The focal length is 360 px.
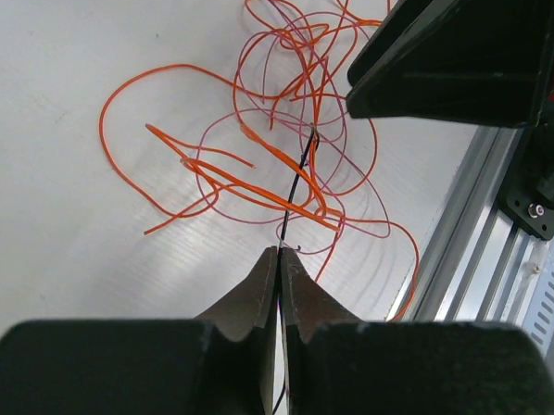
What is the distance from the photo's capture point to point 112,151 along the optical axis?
0.232 m

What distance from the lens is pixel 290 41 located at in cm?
28.3

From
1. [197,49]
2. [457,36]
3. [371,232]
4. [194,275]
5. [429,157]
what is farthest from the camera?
[429,157]

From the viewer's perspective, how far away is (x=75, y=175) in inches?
8.78

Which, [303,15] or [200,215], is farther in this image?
[303,15]

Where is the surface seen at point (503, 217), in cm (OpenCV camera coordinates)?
(20.9, 0.9, 33.3)

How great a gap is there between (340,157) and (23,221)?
0.705 ft

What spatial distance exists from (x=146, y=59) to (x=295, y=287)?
0.706 ft

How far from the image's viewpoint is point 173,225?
0.236 meters

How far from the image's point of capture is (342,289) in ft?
0.879

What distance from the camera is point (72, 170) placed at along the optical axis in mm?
223

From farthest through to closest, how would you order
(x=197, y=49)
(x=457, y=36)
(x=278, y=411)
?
(x=197, y=49)
(x=457, y=36)
(x=278, y=411)

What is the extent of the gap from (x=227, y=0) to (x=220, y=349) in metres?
0.292

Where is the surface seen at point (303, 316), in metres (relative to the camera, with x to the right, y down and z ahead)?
(0.005, 0.024, 0.079)

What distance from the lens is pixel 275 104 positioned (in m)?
0.271

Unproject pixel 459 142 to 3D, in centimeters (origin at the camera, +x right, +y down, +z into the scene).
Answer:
(16.3, -5.9, 32.7)

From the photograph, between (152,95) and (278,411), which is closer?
(278,411)

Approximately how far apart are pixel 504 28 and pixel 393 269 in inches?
7.61

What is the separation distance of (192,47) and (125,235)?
140 millimetres

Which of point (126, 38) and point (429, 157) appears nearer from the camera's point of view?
point (126, 38)

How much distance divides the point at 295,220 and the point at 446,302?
0.149m

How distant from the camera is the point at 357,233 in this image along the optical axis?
0.913 feet

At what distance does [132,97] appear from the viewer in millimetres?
241
